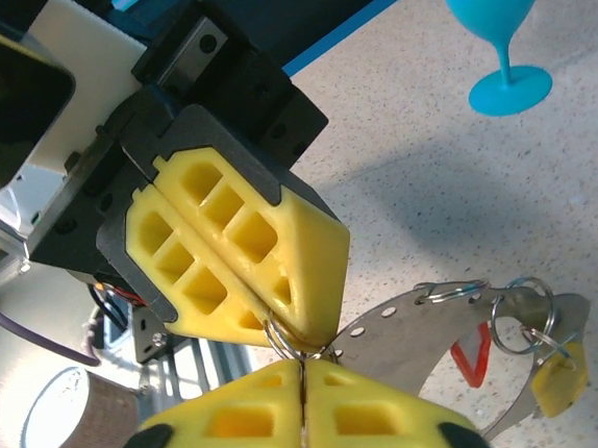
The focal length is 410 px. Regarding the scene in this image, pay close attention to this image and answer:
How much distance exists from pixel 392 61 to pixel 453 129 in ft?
0.589

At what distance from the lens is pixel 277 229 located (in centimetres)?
10.3

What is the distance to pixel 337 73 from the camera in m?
0.589

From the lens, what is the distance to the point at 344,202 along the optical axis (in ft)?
1.378

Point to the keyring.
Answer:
[399, 324]

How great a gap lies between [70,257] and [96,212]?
0.066ft

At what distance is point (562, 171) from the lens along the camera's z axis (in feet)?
1.068

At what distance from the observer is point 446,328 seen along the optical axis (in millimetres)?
113

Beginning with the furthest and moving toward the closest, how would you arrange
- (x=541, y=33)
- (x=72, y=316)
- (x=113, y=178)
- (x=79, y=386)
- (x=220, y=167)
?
(x=72, y=316) > (x=541, y=33) > (x=79, y=386) > (x=113, y=178) > (x=220, y=167)

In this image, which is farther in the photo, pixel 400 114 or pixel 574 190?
pixel 400 114

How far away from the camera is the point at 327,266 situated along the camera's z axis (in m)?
0.108

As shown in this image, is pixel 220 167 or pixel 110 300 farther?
pixel 110 300

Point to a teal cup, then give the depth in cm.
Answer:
[499, 38], 35.4 cm

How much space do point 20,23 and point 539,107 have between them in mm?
406

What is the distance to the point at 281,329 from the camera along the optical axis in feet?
0.329

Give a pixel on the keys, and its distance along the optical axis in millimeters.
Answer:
[558,383], 123 millimeters

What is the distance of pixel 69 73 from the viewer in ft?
0.355

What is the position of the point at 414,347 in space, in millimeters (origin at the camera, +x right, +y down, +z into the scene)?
(32, 35, 113)

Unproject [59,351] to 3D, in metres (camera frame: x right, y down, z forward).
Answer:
(-0.190, 0.101, 0.319)

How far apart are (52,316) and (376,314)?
588 millimetres
